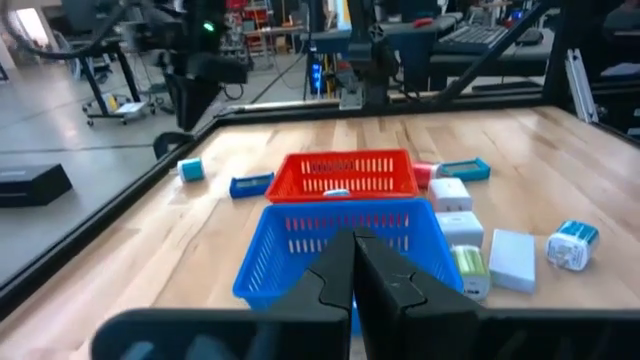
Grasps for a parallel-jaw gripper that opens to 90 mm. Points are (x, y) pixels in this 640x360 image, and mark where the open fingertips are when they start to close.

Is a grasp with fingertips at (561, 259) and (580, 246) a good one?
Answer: No

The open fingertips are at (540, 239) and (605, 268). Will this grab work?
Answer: Yes

